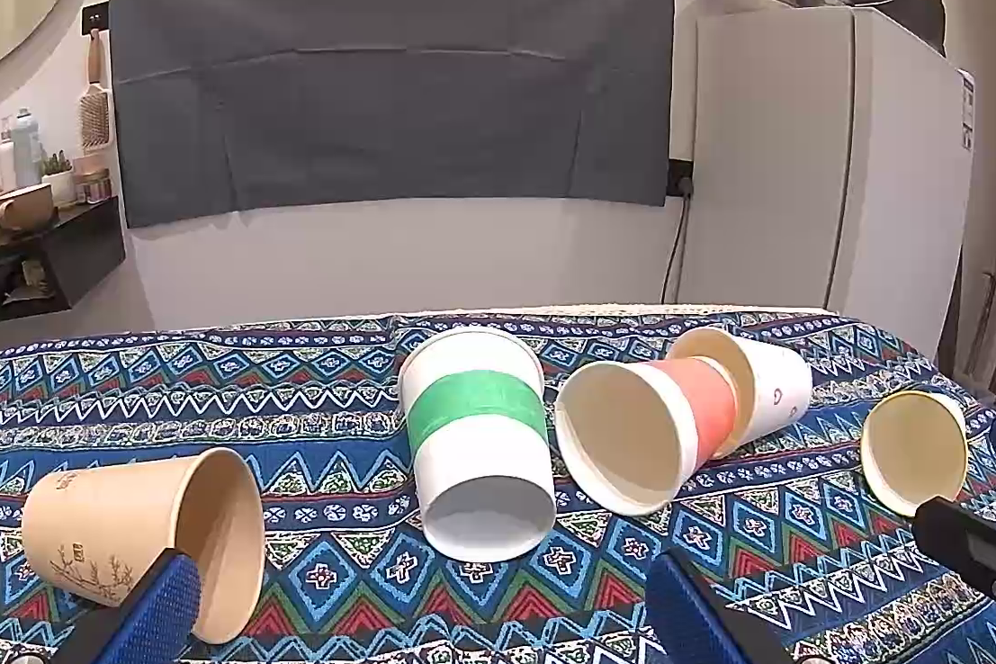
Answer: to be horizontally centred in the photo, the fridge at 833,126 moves left.
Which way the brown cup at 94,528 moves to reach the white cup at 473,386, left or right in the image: right.
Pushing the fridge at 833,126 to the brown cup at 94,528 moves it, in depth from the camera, closer
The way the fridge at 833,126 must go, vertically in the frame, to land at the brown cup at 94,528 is down.
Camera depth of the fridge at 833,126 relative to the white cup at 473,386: farther.
